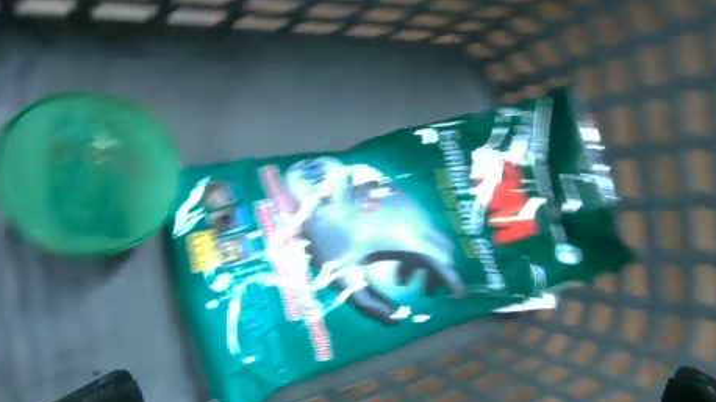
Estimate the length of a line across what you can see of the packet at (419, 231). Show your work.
True span ≈ 28.2 cm
Edges: (178, 303), (610, 176)
Apparent span = √((610 − 178)² + (303 − 176)²) = 450 px
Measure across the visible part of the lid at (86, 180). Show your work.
True span ≈ 6.4 cm
Edges: (86, 93), (86, 255)
Apparent span = 255 − 93 = 162 px
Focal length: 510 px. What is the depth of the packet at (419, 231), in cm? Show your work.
Depth = focal length × true span ÷ apparent span = 510 × 28.2 ÷ 450 = 32.0 cm
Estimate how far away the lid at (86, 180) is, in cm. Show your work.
Depth = focal length × true span ÷ apparent span = 510 × 6.4 ÷ 162 = 20.1 cm
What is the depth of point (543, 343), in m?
0.361
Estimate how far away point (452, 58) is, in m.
0.388
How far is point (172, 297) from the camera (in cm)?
28.2
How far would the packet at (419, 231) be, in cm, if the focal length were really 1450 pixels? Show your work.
Depth = focal length × true span ÷ apparent span = 1450 × 28.2 ÷ 450 = 90.9 cm
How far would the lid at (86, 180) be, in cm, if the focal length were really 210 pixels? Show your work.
Depth = focal length × true span ÷ apparent span = 210 × 6.4 ÷ 162 = 8.3 cm
